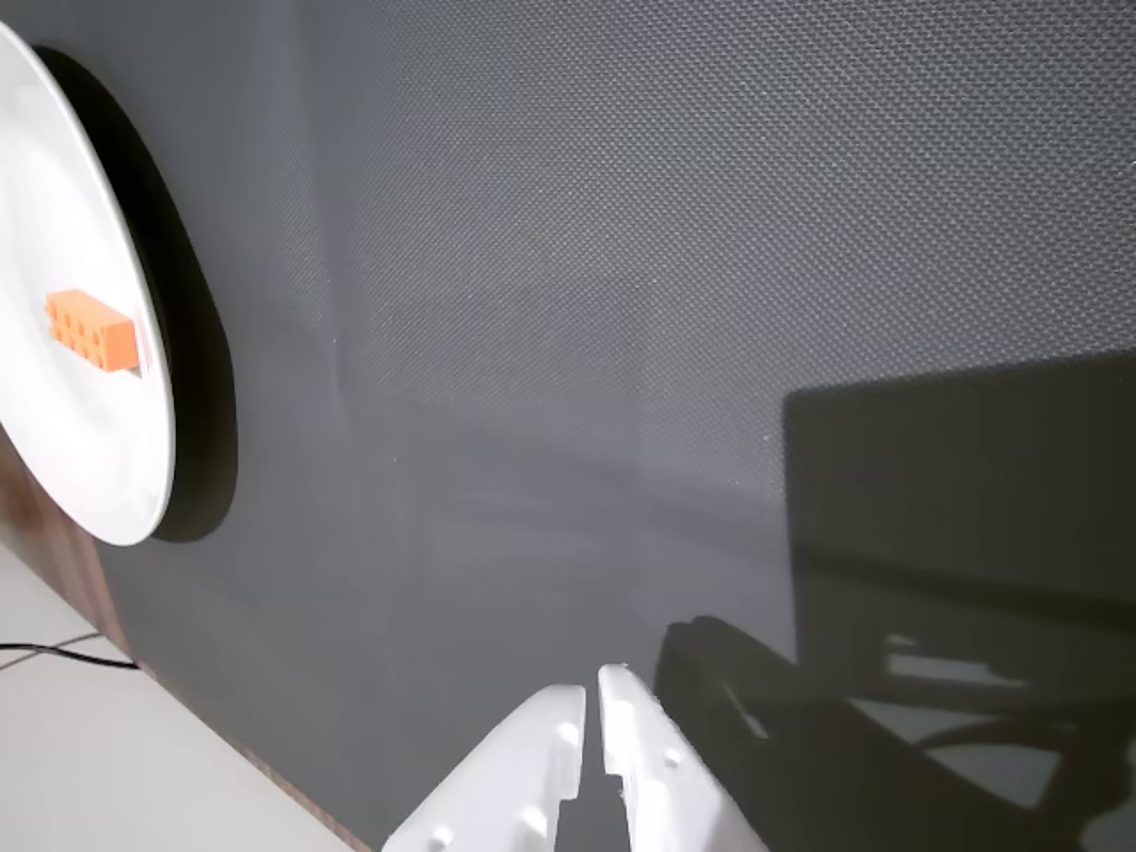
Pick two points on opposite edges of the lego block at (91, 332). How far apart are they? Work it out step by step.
Actual size ≈ 2.0 cm
Endpoints: (79, 354), (108, 305)
Size in the image = sqrt((108 - 79)^2 + (354 - 305)^2) = 57 px
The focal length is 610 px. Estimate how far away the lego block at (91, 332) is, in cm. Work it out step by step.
Distance = focal length * actual size / size in the image = 610 * 2.0 / 57 = 21.4 cm
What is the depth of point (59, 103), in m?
0.17
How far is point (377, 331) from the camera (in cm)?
14.6
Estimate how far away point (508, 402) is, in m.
0.13
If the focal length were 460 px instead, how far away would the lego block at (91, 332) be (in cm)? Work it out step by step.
Distance = focal length * actual size / size in the image = 460 * 2.0 / 57 = 16.1 cm
